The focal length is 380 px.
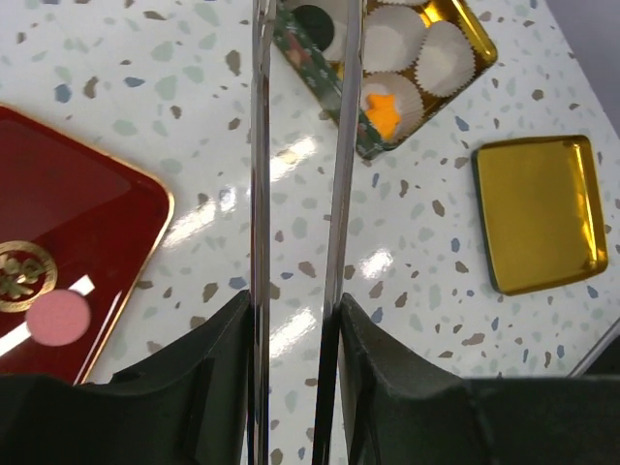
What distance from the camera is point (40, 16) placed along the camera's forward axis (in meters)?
0.312

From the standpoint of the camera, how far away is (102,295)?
12.32 inches

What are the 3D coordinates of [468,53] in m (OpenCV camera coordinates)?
(0.165, -0.197, 0.405)

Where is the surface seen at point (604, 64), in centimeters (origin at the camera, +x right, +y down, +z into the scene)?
(37.4, -22.3, 48.6)

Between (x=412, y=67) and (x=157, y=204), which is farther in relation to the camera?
(x=412, y=67)

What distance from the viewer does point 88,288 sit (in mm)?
310

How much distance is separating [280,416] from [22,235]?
26.9 centimetres

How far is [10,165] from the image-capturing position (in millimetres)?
299

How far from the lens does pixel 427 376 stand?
0.232 feet

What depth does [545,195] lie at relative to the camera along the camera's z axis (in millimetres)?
459

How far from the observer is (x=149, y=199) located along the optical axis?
1.075ft

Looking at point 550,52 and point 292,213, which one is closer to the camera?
point 292,213

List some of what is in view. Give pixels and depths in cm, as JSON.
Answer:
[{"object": "orange cookie", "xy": [385, 110], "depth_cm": 38.1}]

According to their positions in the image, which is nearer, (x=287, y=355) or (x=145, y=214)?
(x=145, y=214)

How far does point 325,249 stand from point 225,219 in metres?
0.100

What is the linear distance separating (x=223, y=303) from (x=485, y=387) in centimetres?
33.1

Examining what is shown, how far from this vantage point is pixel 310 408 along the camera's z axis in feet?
1.192

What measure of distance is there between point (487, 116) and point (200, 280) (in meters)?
0.369
